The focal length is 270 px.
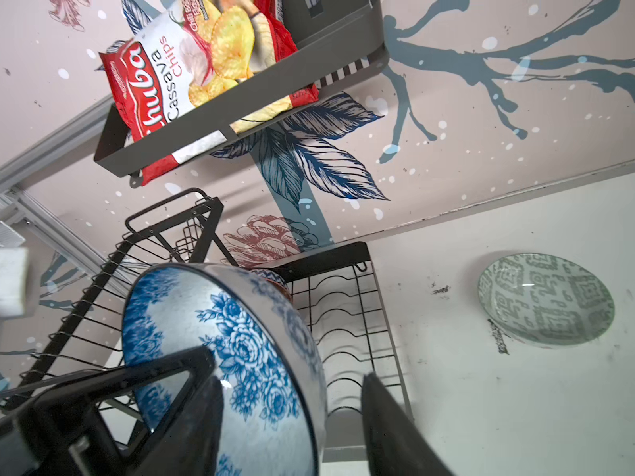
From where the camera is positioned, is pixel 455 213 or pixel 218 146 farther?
pixel 455 213

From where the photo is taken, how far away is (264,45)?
0.285 m

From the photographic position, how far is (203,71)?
1.025 feet

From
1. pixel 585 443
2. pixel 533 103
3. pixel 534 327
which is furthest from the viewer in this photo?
pixel 533 103

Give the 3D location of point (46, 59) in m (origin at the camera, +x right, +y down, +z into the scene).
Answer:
(-0.459, -0.283, 0.402)

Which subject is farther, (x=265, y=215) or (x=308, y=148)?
(x=265, y=215)

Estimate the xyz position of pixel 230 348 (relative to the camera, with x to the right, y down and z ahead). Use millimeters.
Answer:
(-57, 66, 168)

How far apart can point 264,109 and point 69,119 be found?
44.8 centimetres

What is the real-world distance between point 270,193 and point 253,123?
0.846 ft

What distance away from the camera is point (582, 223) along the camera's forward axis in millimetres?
446

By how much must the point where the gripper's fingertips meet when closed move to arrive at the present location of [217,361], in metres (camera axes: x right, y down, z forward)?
(-0.055, 0.026, 0.075)

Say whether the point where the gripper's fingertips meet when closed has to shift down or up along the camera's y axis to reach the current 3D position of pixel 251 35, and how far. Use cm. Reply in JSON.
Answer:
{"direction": "up", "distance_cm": 26.1}

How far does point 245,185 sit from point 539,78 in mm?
517

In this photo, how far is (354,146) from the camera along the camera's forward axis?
0.506 metres

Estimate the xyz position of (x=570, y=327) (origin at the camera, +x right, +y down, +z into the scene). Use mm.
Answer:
(294, 98, 347)

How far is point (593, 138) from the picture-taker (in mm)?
486

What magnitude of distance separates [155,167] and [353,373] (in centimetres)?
39.3

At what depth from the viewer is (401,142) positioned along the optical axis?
501 mm

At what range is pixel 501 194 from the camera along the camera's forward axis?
56.0 centimetres

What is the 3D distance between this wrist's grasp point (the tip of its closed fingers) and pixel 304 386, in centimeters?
0.6

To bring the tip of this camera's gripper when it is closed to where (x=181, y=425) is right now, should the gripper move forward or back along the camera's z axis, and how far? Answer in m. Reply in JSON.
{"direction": "back", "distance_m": 0.027}

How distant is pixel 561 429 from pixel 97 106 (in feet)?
2.425

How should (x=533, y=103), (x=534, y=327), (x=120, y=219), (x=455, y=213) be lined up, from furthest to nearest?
(x=120, y=219)
(x=455, y=213)
(x=533, y=103)
(x=534, y=327)

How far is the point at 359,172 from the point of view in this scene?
540mm

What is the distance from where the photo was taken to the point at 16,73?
1.351 ft

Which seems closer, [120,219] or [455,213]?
[455,213]
